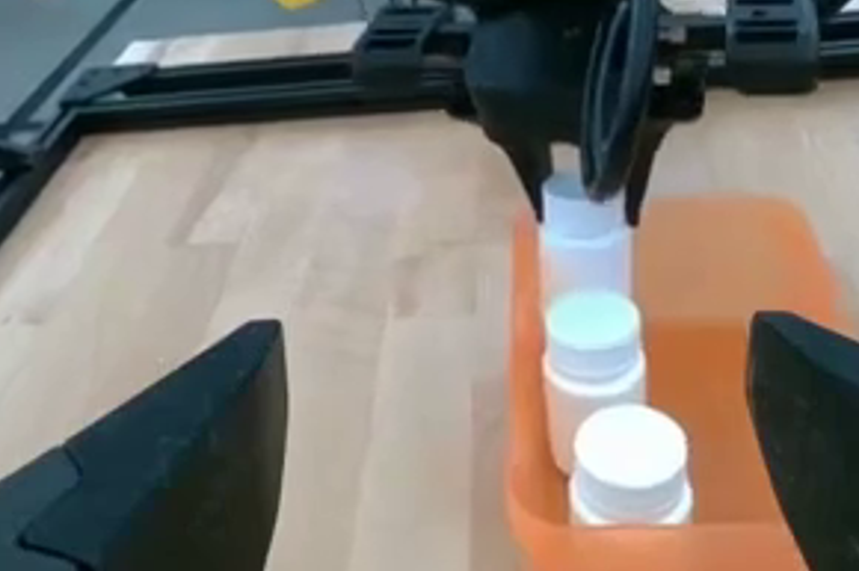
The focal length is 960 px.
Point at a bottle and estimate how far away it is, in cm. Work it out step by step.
Location: (629, 489)
Edge pixels: (576, 465), (685, 465)
Size in pixels = 685 − 576 = 109 px
Actual size ≈ 3.5 cm
Distance = focal length × actual size / size in pixels = 960 × 3.5 / 109 = 30.8 cm
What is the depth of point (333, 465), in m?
0.41
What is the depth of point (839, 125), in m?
0.60
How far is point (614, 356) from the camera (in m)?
0.34
